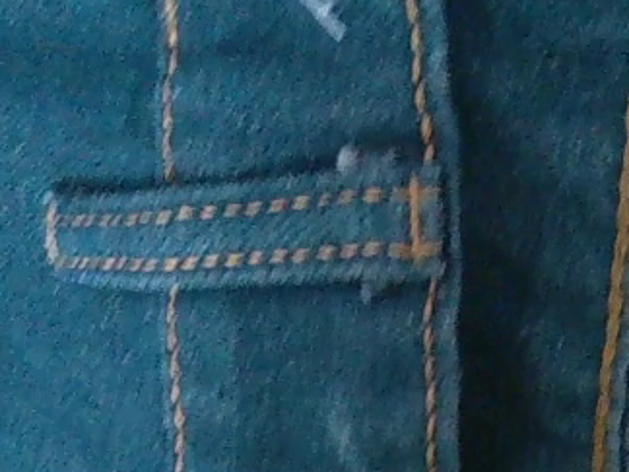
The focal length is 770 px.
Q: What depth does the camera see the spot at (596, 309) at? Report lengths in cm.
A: 8.5 cm
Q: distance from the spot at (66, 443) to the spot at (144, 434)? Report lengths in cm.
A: 2.2 cm
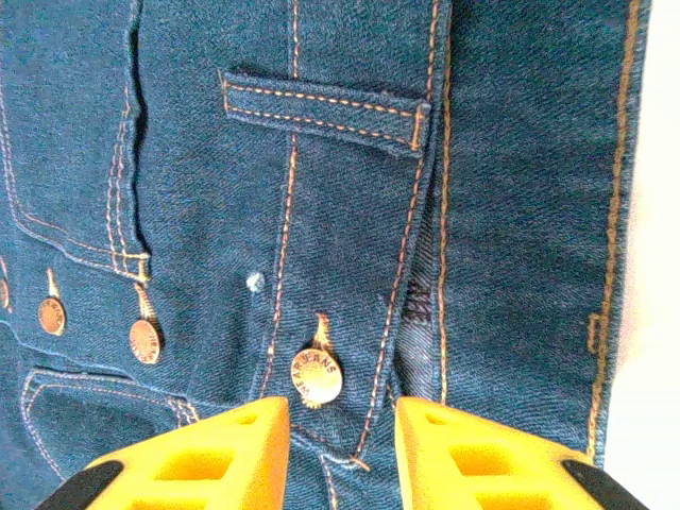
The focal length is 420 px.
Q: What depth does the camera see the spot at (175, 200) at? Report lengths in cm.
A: 14.2 cm
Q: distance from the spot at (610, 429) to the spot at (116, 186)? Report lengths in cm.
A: 17.0 cm
